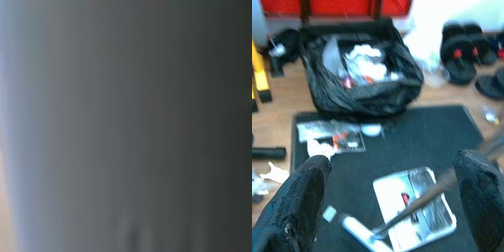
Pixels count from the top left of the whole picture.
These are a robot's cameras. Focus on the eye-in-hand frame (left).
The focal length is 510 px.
- Straight-line distance, the surface at (200, 94) to the pale grey tube at pixel (215, 150)? Tell me briefly.
- About 8 millimeters apart.
- How far does the camera sit from the surface at (200, 94)? Tell me briefly.
- 64 millimeters or so.
- What is the Euclidean distance between the surface at (96, 37) and the surface at (79, 128)? Answer in a sentence.
- I get 13 millimeters.
